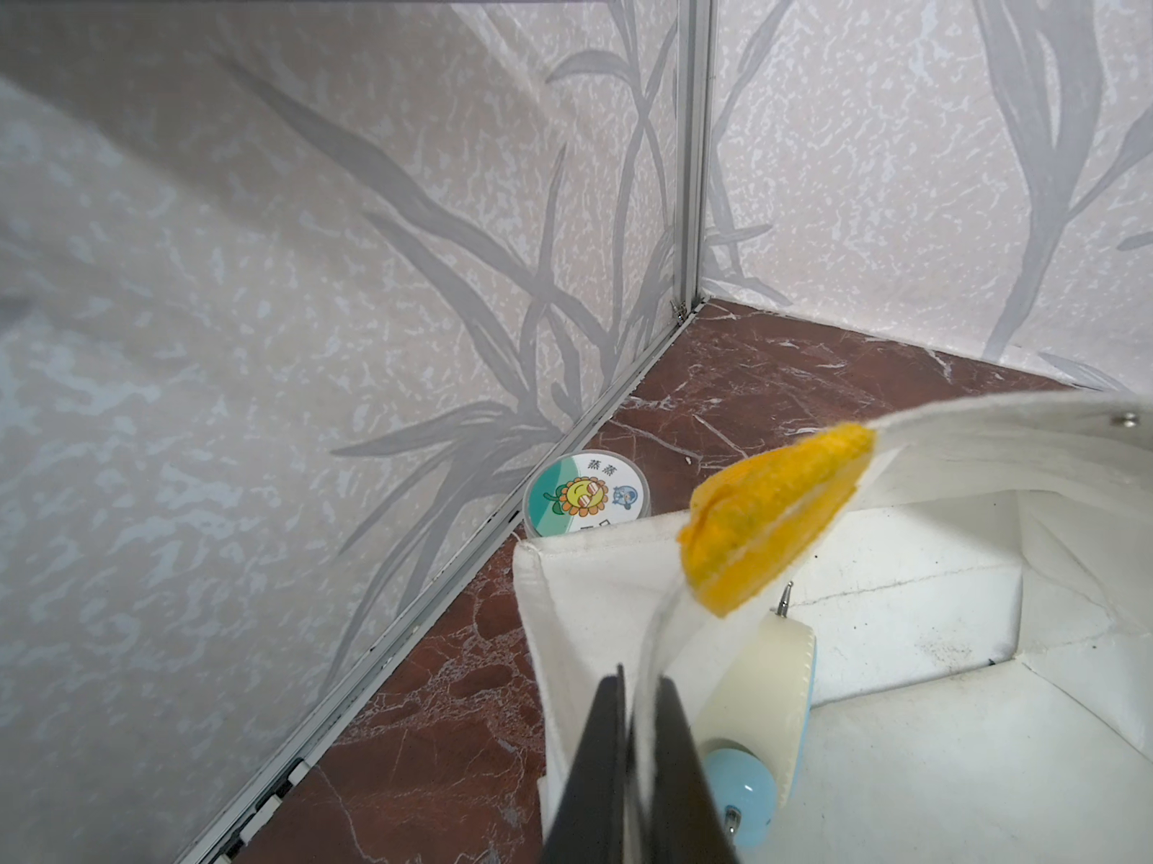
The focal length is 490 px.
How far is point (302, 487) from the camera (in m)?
0.304
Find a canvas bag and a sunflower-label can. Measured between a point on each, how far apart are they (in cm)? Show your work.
Canvas bag: at (1014, 667), depth ≈ 29.6 cm
Sunflower-label can: at (586, 490), depth ≈ 31.6 cm
Difference in the image plane ≈ 28.1 cm
Depth difference = 31.6 - 29.6 = 2.0 cm
Straight-line distance = √(difference in the image plane² + depth difference²) = √(28.1² + 2.0²) = 28.2 cm
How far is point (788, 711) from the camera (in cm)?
21.8
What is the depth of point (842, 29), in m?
0.483
